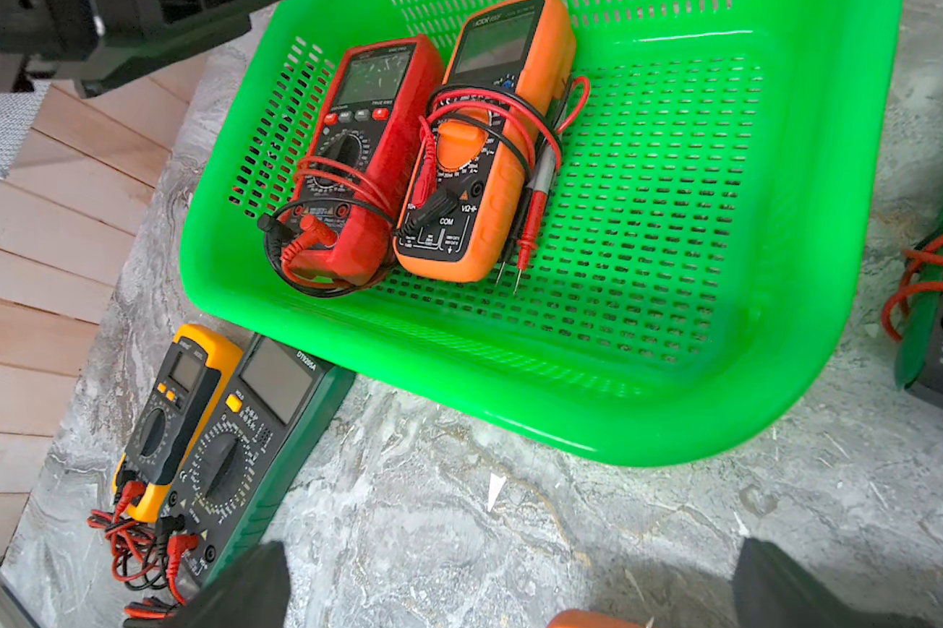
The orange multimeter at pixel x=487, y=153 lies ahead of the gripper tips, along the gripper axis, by 9 inches.
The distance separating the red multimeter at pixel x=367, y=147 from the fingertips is 11 inches.
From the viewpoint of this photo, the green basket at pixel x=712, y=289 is 10 inches away.
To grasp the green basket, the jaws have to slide right.
